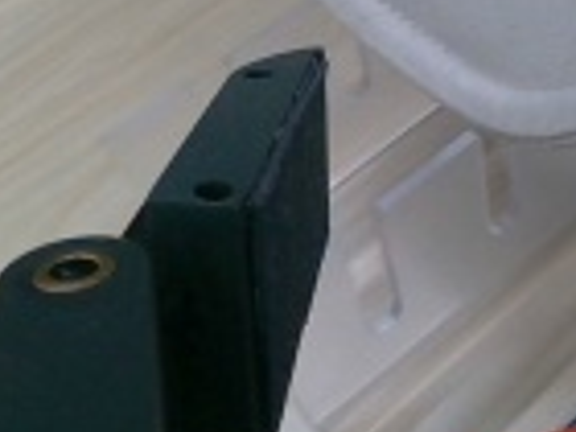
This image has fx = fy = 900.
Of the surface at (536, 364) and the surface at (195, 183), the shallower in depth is the surface at (195, 183).
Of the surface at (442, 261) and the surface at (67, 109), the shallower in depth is the surface at (442, 261).
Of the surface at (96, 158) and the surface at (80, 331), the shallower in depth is the surface at (80, 331).
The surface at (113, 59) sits 13.6 in from the camera.
